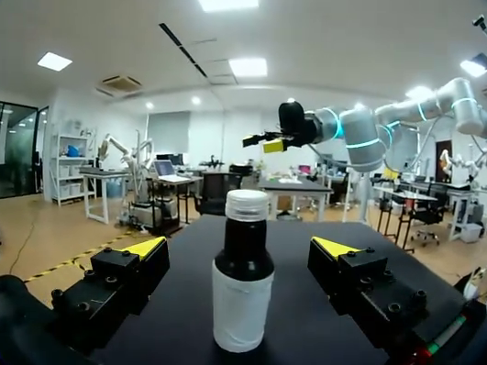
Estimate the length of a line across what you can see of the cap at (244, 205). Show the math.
Real span ≈ 3.5 cm
Edge pixels: (226, 204), (268, 207)
Span in the image = √((268 − 226)² + (207 − 204)²) = 42 px
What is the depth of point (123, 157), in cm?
222.6
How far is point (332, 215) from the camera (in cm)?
343.6
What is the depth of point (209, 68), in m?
2.593
